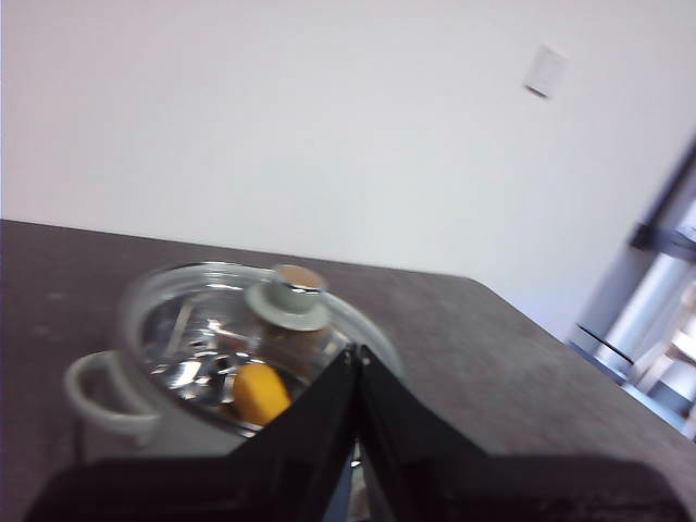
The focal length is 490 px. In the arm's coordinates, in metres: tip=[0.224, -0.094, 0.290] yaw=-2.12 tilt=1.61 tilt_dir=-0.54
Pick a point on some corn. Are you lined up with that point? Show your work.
Corn: at (259, 393)
Where the gripper would land if it went straight down: below the image
Gap right in the image ≈ -0.018 m
Gap up in the image ≈ 0.249 m
Image right, in the arm's axes = (cos(yaw), sin(yaw)) = (cos(-2.12), sin(-2.12)) = (-0.522, -0.853)
Image up, in the arm's axes = (-sin(yaw), cos(yaw)) = (0.853, -0.522)
Move = gap right · image right + gap up · image up = -0.018 · (-0.522, -0.853) + 0.249 · (0.853, -0.522) = (0.222, -0.115) m
New position = tip + move = (0.224, -0.094) + (0.222, -0.115) = (0.446, -0.209) m
Distance to move = √(0.222² + (-0.115)²) = 0.250 m
Lined up (within 0.02 m)? 0.250 ≥ 0.02, so no
